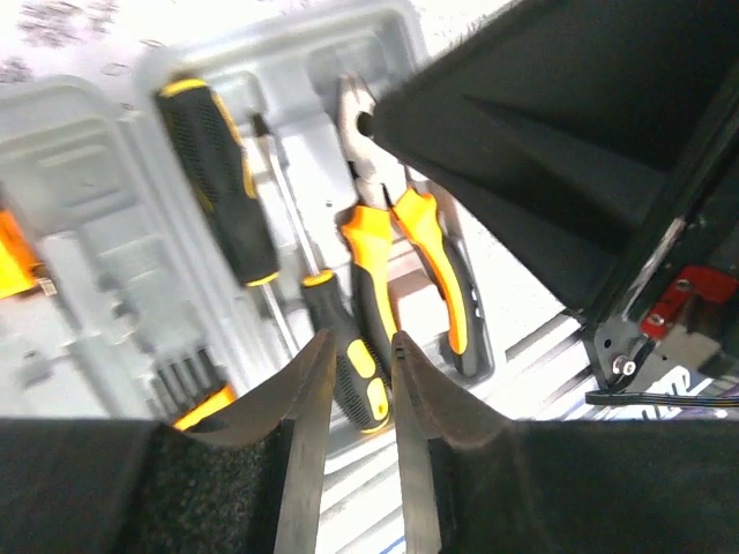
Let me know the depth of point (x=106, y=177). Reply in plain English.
Along the camera's viewing axis, point (x=106, y=177) is 17.4cm out.
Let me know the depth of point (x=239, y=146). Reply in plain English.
Along the camera's viewing axis, point (x=239, y=146) is 17.9cm out.
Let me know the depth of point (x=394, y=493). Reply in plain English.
Along the camera's viewing axis, point (x=394, y=493) is 26.9cm out.
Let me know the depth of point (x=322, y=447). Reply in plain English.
Along the camera's viewing axis, point (x=322, y=447) is 11.3cm out.
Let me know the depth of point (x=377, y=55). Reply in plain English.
Along the camera's viewing axis, point (x=377, y=55) is 20.8cm out.
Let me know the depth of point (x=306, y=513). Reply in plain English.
Along the camera's viewing axis, point (x=306, y=513) is 8.5cm out.
